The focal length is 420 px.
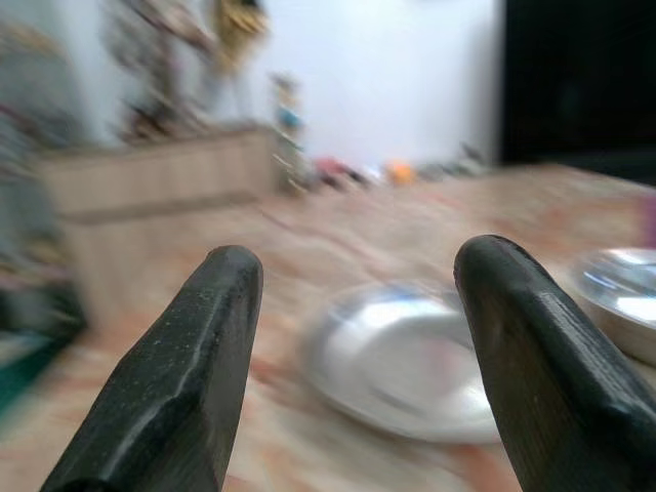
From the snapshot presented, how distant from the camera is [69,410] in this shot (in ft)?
1.05

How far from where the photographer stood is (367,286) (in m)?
0.47

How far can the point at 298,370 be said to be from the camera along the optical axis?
33.2 centimetres

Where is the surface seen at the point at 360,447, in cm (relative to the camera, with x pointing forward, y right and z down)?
(25.4, 1.8, 12.4)

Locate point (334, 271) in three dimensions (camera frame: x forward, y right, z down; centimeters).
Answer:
(52.6, 0.4, 3.2)

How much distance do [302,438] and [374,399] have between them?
0.06 meters

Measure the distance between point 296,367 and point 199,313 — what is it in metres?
0.28

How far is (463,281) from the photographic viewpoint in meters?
0.10

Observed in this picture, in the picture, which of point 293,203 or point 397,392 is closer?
point 397,392

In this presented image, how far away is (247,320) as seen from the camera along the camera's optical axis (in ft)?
0.28

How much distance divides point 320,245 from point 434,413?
1.272 feet

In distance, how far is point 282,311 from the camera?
43.3 centimetres

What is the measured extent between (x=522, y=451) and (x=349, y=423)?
220 mm

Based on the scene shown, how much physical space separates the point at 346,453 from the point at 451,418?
0.233 ft

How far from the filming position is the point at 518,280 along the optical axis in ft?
0.26

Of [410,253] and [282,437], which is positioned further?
[410,253]

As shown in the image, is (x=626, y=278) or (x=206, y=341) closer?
(x=206, y=341)

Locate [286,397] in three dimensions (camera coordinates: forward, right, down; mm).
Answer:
(305, -33, 112)

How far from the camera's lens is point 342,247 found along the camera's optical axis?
0.61 meters

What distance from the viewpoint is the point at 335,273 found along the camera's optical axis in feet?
1.70

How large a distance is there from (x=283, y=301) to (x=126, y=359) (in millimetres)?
396

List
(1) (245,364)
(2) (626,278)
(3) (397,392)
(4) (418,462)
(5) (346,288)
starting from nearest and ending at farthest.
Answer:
(1) (245,364), (4) (418,462), (3) (397,392), (2) (626,278), (5) (346,288)

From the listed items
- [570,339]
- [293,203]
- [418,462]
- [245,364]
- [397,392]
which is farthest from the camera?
[293,203]
